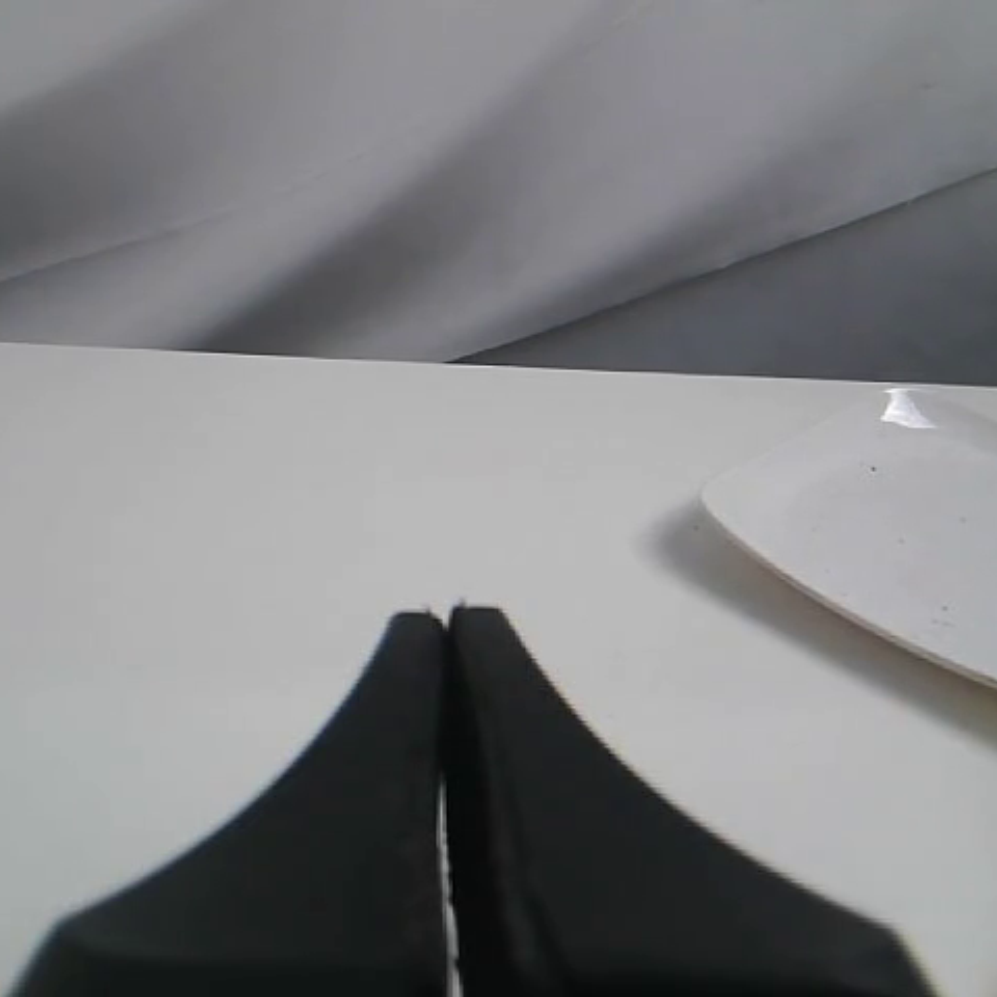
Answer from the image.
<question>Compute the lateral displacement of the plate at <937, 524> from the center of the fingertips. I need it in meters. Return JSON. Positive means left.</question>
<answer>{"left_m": -0.235}</answer>
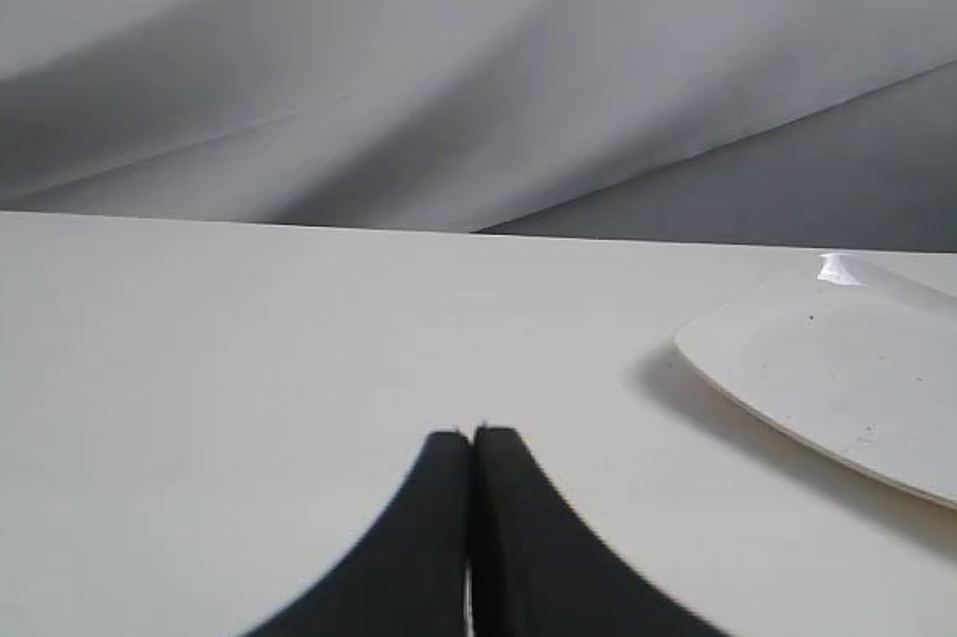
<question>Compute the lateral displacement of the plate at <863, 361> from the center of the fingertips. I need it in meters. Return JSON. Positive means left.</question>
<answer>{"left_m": -0.235}</answer>
